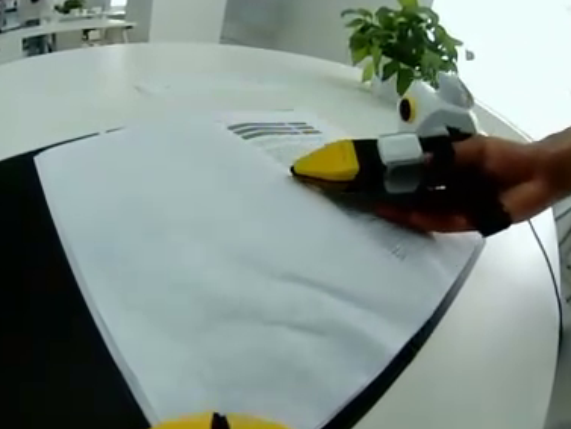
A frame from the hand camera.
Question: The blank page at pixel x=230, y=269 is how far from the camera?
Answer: Roughly 17.3 cm.

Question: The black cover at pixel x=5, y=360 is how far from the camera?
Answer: Roughly 9.0 cm.

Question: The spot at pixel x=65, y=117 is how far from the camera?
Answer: Roughly 29.6 cm.

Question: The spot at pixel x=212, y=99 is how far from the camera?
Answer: Roughly 43.0 cm.

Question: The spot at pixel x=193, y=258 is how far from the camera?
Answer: Roughly 17.2 cm.

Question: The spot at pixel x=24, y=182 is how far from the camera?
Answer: Roughly 18.9 cm.

